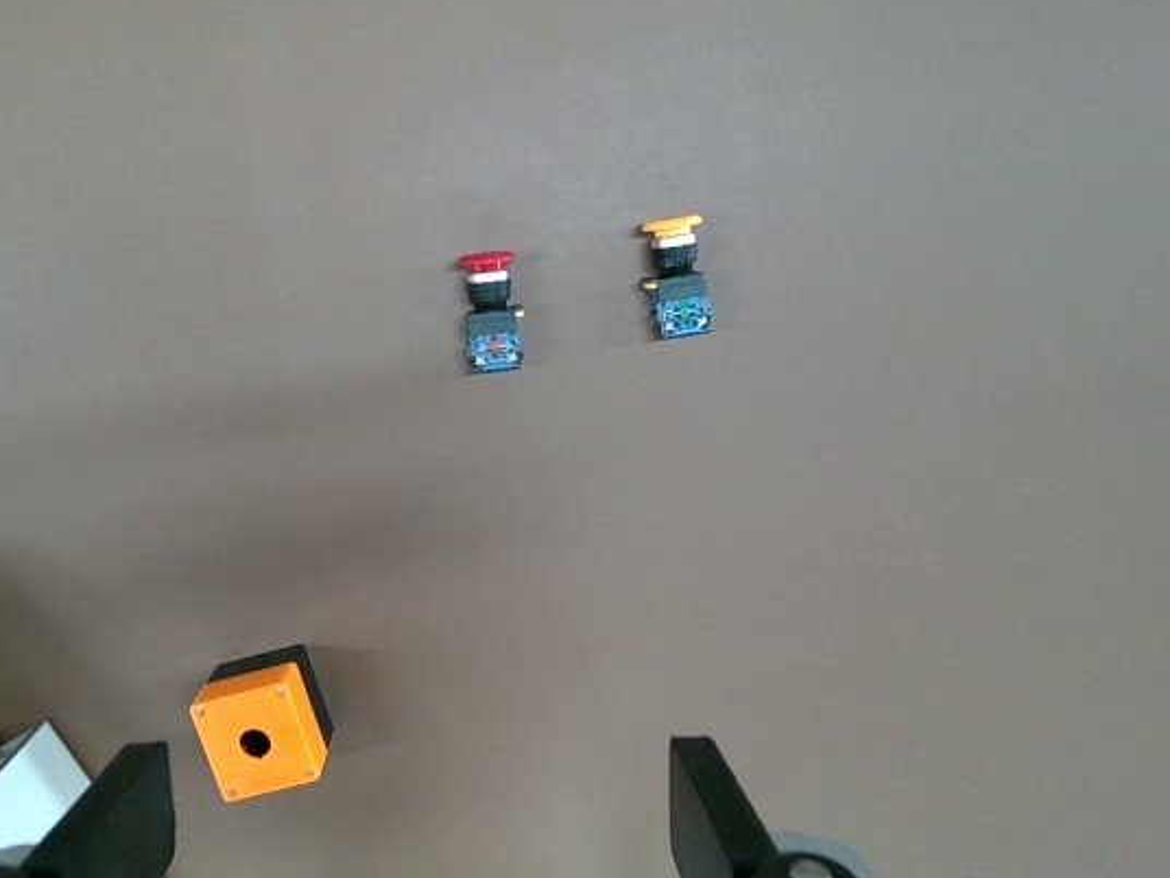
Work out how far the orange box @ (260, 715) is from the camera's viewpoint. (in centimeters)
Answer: 58 cm
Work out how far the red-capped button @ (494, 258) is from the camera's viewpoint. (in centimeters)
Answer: 55 cm
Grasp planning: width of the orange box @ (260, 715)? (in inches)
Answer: 3 in
